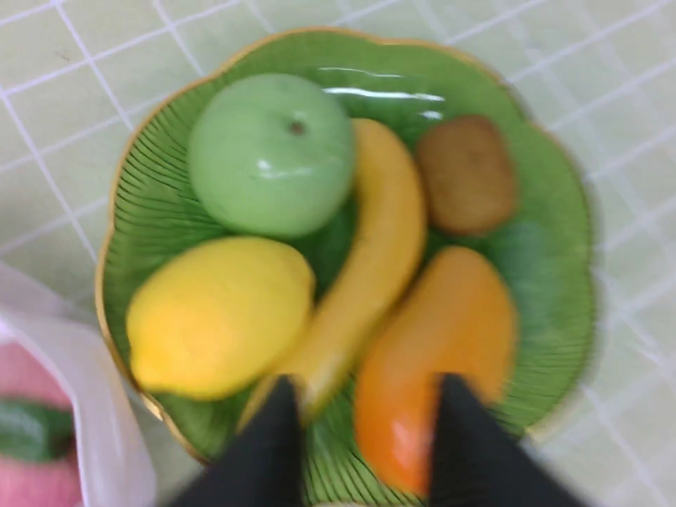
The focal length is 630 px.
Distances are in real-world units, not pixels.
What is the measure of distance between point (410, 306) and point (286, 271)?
0.190ft

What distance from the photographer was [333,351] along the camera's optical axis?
0.912 ft

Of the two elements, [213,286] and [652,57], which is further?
[652,57]

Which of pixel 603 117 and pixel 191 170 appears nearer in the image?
pixel 191 170

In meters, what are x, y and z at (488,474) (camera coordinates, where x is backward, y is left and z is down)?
(-0.081, -0.019, 0.028)

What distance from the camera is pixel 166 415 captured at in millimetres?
267

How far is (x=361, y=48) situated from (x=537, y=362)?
0.183 m

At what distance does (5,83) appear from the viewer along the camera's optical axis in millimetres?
331

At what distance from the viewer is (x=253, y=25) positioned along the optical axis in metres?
0.364

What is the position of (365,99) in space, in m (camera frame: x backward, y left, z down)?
(-0.344, -0.015, -0.083)

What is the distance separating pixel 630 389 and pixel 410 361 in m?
0.156

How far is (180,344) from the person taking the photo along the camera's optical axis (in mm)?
254

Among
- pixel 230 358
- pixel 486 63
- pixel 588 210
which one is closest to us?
pixel 230 358

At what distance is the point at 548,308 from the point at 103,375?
0.212 m

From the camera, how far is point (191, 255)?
0.900 feet

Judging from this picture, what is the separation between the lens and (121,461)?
0.741ft

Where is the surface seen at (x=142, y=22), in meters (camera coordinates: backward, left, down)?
(-0.352, 0.106, -0.125)

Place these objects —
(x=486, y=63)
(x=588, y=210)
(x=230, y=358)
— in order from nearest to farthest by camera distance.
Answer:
(x=230, y=358), (x=588, y=210), (x=486, y=63)

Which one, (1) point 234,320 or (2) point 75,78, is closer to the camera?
(1) point 234,320

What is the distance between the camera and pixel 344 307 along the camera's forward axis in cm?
28.4

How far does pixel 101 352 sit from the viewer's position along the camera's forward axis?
0.246 meters

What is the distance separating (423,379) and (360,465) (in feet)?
0.201

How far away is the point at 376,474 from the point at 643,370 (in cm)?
16.7
